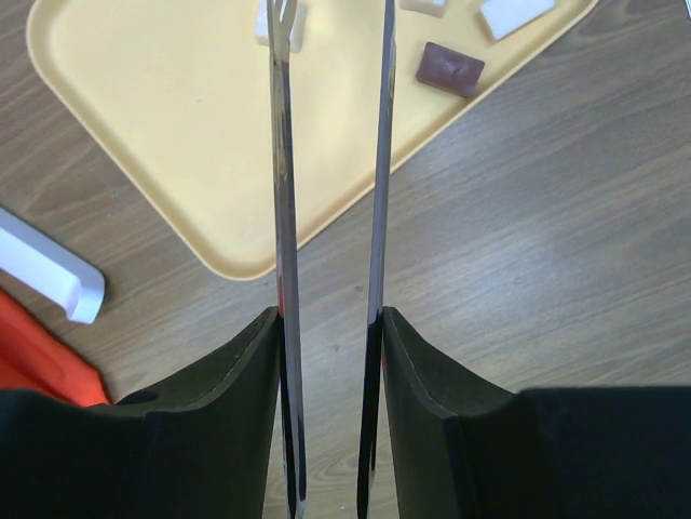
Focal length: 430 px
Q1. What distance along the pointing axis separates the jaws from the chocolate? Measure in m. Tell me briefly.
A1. Something like 0.158 metres.

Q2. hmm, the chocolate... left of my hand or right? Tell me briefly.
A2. From what I can see, right.

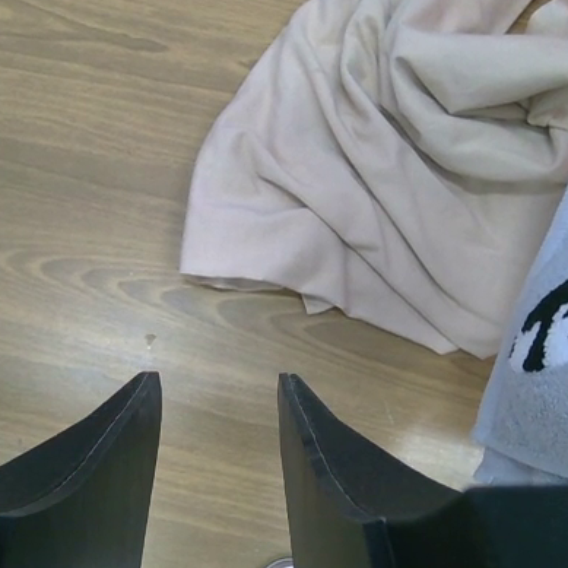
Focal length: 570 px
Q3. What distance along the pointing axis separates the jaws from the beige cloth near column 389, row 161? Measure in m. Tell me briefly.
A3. Something like 0.211 metres.

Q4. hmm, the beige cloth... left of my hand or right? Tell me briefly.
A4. From what I can see, right.

